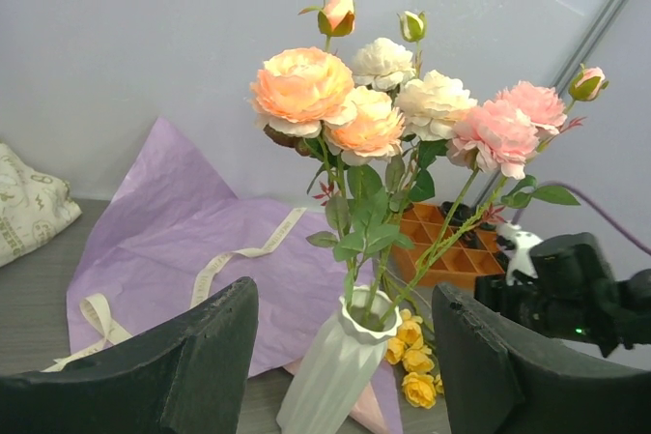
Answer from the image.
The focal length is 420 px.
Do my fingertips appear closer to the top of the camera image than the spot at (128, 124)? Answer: No.
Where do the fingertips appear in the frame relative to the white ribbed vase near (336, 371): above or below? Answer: In the frame, the fingertips are above the white ribbed vase near (336, 371).
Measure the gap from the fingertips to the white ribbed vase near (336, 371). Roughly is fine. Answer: The fingertips are 13 in from the white ribbed vase near (336, 371).
